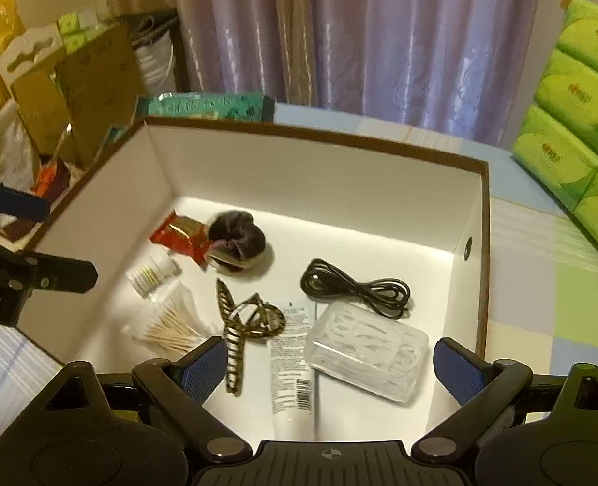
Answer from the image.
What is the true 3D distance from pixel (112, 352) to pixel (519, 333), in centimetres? 37.0 centimetres
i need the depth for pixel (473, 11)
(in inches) 35.5 inches
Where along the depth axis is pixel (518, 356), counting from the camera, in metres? 0.261 metres
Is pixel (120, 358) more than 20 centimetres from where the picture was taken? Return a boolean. true
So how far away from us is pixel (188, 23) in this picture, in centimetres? 124.0 centimetres
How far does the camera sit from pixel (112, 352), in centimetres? 29.8 centimetres
